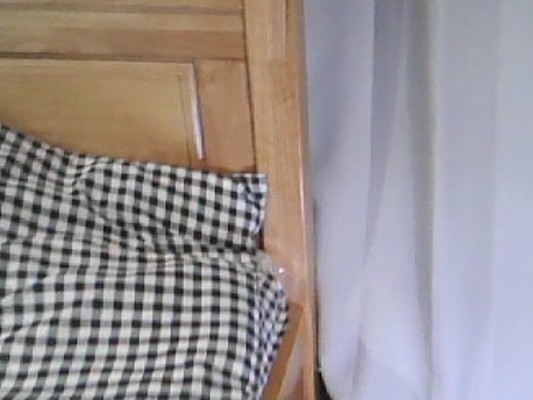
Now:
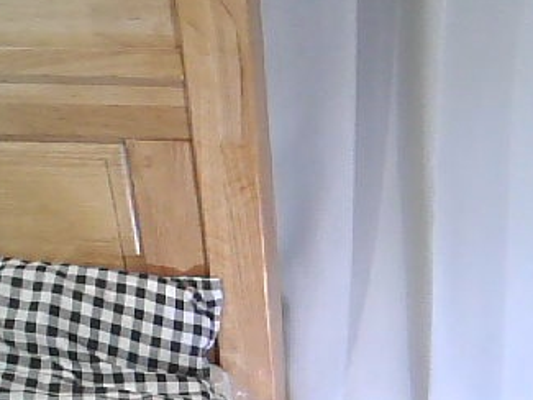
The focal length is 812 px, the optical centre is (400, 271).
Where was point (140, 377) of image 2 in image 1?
[204, 249]
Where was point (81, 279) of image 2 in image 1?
[157, 173]
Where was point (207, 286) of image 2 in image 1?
[255, 181]
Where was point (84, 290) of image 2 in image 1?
[160, 181]
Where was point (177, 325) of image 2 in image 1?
[232, 211]
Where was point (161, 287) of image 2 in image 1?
[219, 181]
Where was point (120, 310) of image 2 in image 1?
[188, 197]
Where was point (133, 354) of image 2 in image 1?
[198, 232]
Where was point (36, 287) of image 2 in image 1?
[123, 177]
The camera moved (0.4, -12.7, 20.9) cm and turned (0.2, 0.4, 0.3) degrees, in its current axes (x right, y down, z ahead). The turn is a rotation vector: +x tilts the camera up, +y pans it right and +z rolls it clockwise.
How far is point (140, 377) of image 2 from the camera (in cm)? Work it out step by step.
In image 1: (204, 249)
Lens distortion: small
Without the rotation = (204, 249) rotated by (-0.2, -0.4, -0.3) degrees = (198, 253)
Disparity in y = 253 - 377 = -124 px
Pixels from centre = 253 - 271 = -18 px
Depth = (focal length * move down - pixels from centre * move ahead) / disparity = (812 * (-12.7) - (-18) * 20.9) / (-124) = (-10312.4 - (-376.2)) / (-124) = -9936.2 / (-124) = 80.1 cm
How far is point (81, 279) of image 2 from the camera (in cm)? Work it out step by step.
In image 1: (157, 173)
Lens distortion: small
Without the rotation = (157, 173) rotated by (-0.2, -0.4, -0.3) degrees = (150, 177)
Disparity in y = 177 - 279 = -102 px
Pixels from centre = 177 - 271 = -94 px
Depth = (focal length * move down - pixels from centre * move ahead) / disparity = (812 * (-12.7) - (-94) * 20.9) / (-102) = (-10312.4 - (-1964.6)) / (-102) = -8347.8 / (-102) = 81.8 cm
